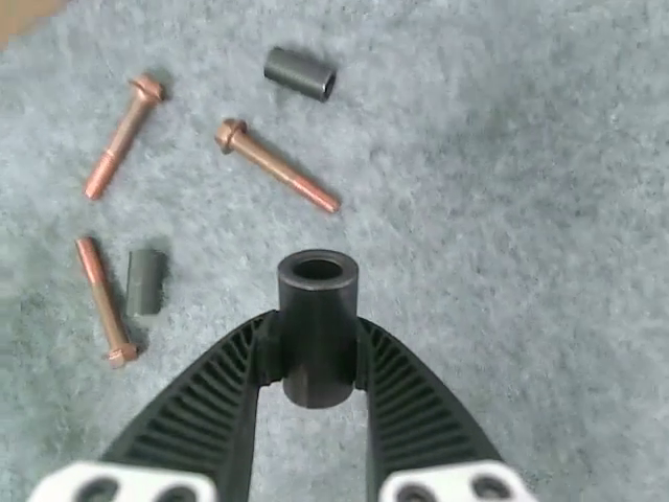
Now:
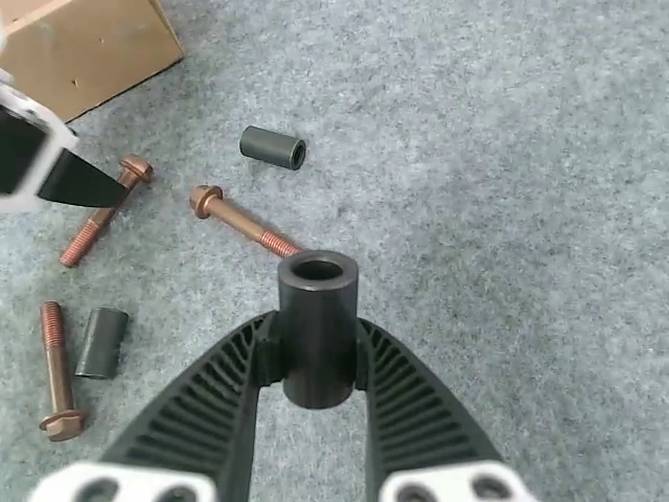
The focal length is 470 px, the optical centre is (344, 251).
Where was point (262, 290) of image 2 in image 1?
[294, 233]
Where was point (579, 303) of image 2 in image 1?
[594, 266]
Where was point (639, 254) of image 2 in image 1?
[660, 221]
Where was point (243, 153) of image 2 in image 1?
[266, 76]
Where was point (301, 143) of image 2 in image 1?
[332, 75]
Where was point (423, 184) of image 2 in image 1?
[461, 127]
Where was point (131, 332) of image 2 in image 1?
[169, 268]
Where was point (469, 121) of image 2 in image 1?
[519, 51]
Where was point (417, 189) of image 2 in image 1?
[453, 133]
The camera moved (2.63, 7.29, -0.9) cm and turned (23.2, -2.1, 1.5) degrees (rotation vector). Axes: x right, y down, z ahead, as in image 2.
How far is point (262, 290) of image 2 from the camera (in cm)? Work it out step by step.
Same point in image 1: (294, 233)
Lens distortion: small
With the camera's turn undone = (294, 233) rotated by (-23.2, 2.1, -1.5) degrees = (311, 432)
Shift in y = 432 - 290 = 142 px
Pixels from centre = 432 - 251 = 181 px
Depth = (focal length · move down - pixels from centre · move ahead) / shift = (470 · 7.29 - 181 · (-0.9)) / 142 = (3426.3 - (-162.9)) / 142 = 3589.2 / 142 = 25.3 cm
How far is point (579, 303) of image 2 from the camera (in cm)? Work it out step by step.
Same point in image 1: (594, 266)
Lens distortion: small
With the camera's turn undone = (594, 266) rotated by (-23.2, 2.1, -1.5) degrees = (647, 465)
Shift in y = 465 - 303 = 162 px
Pixels from centre = 465 - 251 = 214 px
Depth = (focal length · move down - pixels from centre · move ahead) / shift = (470 · 7.29 - 214 · (-0.9)) / 162 = (3426.3 - (-192.6)) / 162 = 3618.9 / 162 = 22.3 cm
